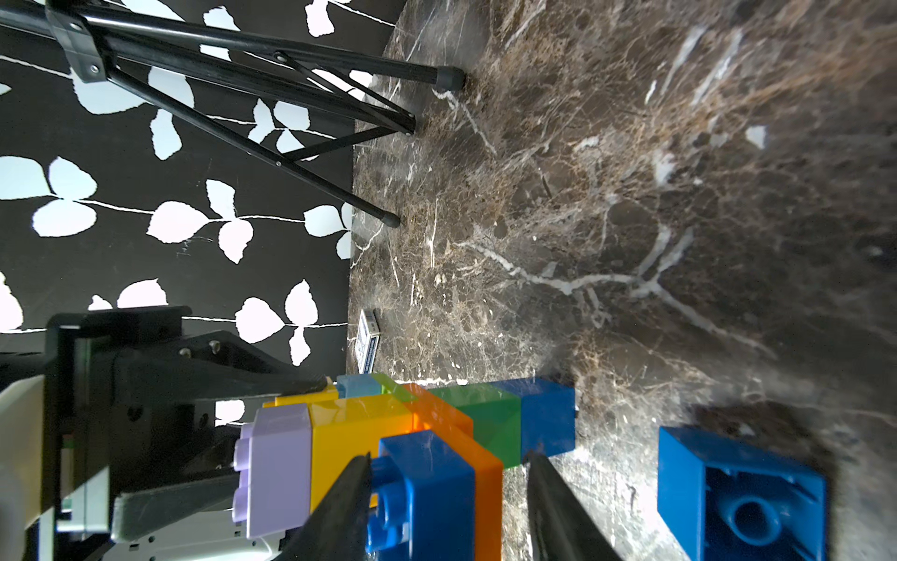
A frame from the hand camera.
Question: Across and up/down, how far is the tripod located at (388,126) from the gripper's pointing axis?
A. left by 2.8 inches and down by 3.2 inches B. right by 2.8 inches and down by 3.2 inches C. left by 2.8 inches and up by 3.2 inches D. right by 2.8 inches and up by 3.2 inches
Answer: C

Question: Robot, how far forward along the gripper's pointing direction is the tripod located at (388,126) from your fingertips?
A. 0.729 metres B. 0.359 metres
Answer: B

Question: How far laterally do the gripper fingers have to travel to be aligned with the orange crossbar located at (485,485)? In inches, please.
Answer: Right by 0.4 inches

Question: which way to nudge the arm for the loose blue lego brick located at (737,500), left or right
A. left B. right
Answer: B

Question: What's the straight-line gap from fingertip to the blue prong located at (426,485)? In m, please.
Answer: 0.014 metres

